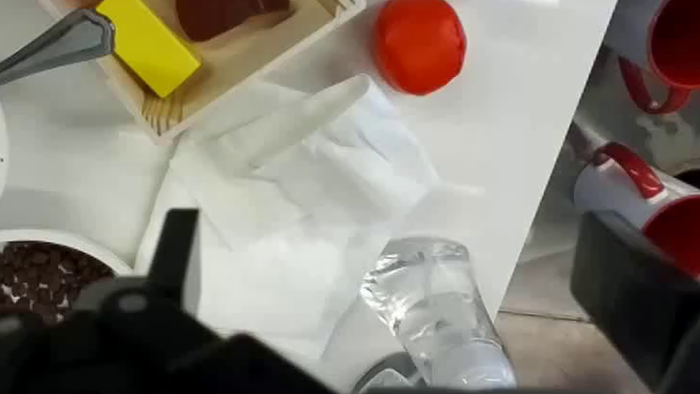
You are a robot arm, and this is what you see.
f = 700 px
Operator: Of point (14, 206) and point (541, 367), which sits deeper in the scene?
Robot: point (541, 367)
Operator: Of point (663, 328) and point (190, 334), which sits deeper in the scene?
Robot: point (663, 328)
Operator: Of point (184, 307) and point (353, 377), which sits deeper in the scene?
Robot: point (353, 377)
